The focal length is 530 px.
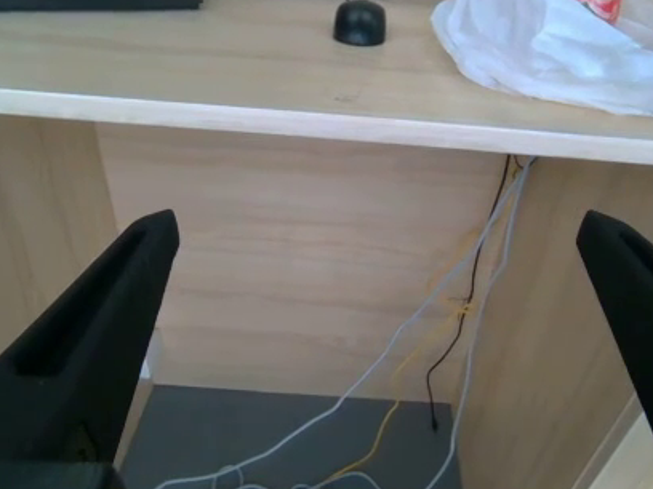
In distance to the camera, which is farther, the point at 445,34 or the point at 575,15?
the point at 445,34

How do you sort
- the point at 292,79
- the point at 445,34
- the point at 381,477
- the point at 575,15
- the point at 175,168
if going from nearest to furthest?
the point at 575,15
the point at 292,79
the point at 445,34
the point at 175,168
the point at 381,477

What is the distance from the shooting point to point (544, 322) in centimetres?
79.0

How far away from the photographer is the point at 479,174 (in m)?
0.924

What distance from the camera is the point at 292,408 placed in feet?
4.213

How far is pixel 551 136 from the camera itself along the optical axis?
367 millimetres

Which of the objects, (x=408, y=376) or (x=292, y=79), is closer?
(x=292, y=79)

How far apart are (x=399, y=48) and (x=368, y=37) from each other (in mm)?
31

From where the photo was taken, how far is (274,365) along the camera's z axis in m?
1.287

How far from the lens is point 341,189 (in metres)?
0.969

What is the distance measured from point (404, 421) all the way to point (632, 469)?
2.252ft

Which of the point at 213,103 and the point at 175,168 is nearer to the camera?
the point at 213,103

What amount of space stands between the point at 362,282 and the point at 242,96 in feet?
2.456

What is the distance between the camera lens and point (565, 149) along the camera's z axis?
372mm

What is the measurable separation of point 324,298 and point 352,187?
0.284 metres

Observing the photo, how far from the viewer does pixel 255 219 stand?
3.356ft

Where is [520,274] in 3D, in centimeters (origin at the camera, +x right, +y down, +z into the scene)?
(33.6, 5.2, 89.3)

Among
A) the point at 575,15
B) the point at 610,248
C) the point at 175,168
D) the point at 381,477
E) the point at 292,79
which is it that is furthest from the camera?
the point at 381,477

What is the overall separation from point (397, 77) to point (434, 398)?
1008mm

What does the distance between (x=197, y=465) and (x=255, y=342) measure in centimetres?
29.7

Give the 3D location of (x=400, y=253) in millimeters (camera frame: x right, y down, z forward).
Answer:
(152, 20, 1045)

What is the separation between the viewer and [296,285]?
1120mm

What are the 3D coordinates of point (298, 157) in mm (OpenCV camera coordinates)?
(-46, -151, 934)
